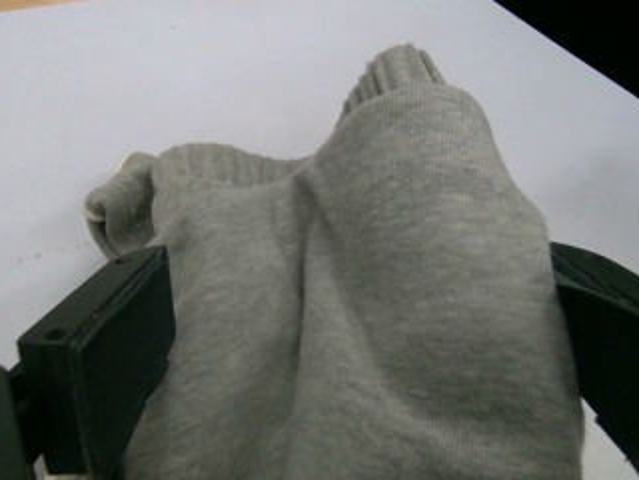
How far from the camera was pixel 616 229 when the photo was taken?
9.84 inches

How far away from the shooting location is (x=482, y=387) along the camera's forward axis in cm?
6.9

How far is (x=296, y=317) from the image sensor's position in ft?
0.30

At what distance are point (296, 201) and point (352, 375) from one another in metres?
0.04

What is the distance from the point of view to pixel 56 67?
22.5cm

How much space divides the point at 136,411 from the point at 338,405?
1.42 inches

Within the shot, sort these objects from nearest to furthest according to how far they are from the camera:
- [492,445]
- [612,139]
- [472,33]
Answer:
[492,445], [612,139], [472,33]

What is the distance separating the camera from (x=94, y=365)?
63 mm

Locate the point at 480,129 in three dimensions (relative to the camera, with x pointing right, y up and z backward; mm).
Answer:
(32, 22, -86)

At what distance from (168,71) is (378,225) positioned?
211 millimetres

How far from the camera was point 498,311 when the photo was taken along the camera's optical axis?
71 mm

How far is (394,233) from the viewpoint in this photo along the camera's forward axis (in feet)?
0.26

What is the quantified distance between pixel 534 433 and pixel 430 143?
52 millimetres

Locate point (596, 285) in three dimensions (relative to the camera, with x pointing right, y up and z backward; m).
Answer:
(0.048, -0.008, -0.076)

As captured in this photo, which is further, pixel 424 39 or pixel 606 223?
pixel 424 39

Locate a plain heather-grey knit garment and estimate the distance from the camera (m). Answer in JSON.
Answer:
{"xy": [352, 301], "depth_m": 0.082}

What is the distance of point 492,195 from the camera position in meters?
0.08

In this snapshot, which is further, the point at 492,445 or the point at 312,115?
the point at 312,115
